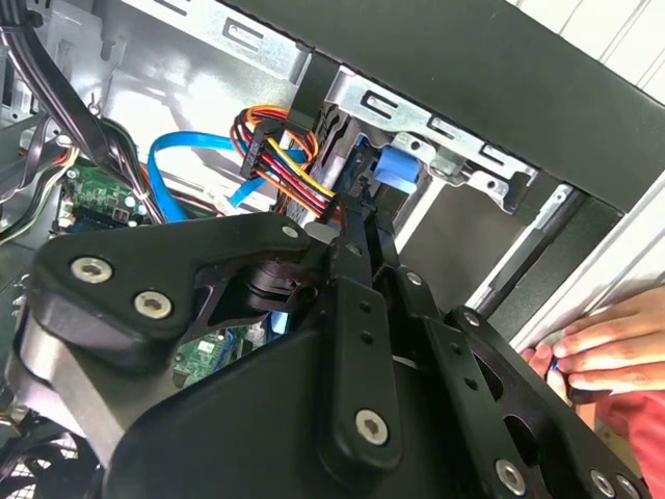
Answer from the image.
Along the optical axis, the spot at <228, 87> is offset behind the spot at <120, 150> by 60 millimeters.
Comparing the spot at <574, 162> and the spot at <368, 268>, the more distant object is the spot at <574, 162>.
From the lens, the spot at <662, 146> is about 143 millimeters away.
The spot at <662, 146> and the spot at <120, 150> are 250 millimeters apart.
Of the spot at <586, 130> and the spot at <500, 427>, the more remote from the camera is the spot at <586, 130>.
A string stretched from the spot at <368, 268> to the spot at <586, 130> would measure 92 millimeters.
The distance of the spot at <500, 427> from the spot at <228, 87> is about 278 millimeters.
